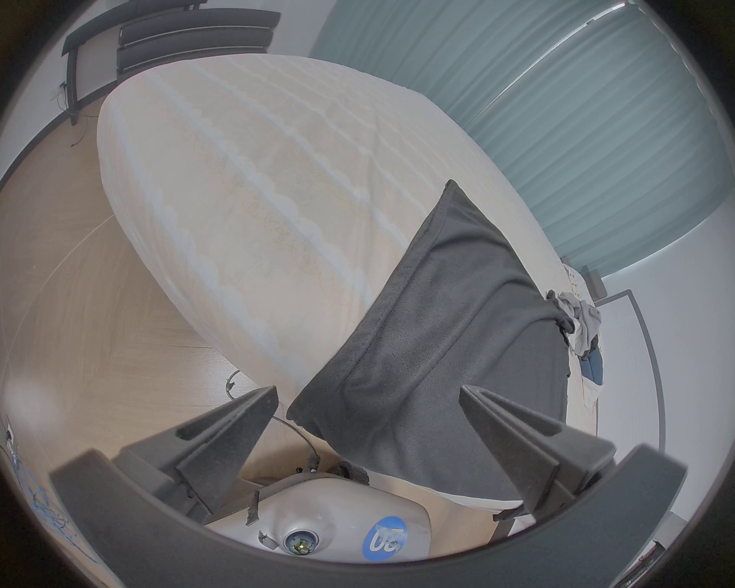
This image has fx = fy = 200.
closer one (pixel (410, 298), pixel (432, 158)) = pixel (410, 298)
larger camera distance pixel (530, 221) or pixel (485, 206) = pixel (530, 221)
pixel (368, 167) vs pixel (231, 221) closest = pixel (231, 221)
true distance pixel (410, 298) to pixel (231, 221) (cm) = 14.9
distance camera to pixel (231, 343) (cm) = 12.1
